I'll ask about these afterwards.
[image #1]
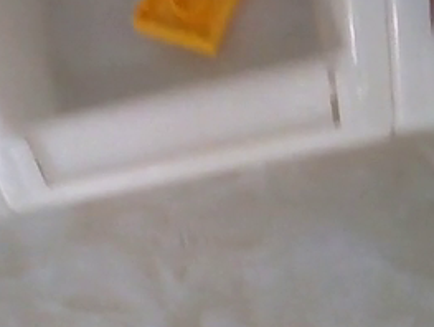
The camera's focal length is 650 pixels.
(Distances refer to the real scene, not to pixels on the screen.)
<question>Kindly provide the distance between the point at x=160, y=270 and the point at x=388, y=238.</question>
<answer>76 millimeters</answer>
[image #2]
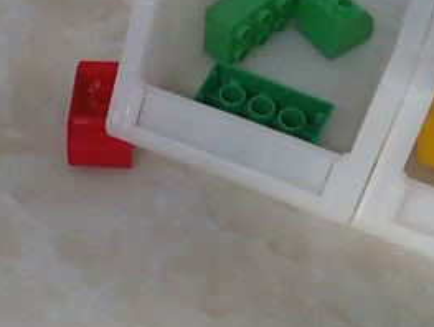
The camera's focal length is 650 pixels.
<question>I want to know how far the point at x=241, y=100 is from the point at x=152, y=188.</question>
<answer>63 millimeters</answer>
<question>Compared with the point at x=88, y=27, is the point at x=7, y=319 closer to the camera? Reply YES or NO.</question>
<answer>YES</answer>
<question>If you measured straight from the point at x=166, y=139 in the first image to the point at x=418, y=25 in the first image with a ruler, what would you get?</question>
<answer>76 millimeters</answer>
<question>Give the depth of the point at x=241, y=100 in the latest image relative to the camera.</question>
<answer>326 millimeters</answer>
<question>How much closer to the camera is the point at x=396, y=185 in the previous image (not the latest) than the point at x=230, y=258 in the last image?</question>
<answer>86 millimeters</answer>
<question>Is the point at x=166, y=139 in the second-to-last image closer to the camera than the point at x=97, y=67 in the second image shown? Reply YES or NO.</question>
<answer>YES</answer>
